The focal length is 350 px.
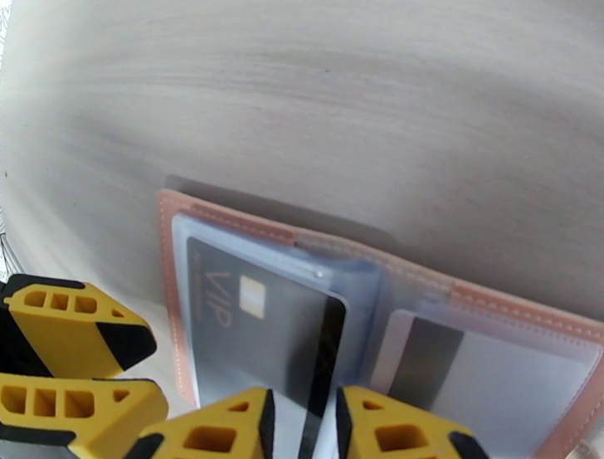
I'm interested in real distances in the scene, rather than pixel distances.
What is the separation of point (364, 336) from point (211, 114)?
0.081 m

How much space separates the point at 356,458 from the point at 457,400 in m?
0.036

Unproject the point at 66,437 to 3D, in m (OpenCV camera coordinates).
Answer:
(-0.064, 0.055, 0.062)

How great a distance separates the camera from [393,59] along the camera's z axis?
73 mm

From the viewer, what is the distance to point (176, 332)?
0.145m

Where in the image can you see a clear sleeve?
(354, 304)

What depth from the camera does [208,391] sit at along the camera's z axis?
0.127m

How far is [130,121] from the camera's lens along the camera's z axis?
0.129 m

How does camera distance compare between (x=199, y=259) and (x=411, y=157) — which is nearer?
(x=411, y=157)

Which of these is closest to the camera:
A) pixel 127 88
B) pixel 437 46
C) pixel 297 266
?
pixel 437 46

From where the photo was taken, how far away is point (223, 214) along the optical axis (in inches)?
4.27

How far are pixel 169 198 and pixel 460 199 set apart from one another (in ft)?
0.325

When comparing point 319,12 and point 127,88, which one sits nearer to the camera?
point 319,12

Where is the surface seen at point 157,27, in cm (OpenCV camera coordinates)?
(-5.7, -7.8, 10.9)

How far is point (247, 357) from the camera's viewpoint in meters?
0.105

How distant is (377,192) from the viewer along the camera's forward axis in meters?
0.084

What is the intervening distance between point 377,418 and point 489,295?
39 millimetres

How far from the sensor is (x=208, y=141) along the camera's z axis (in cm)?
10.8
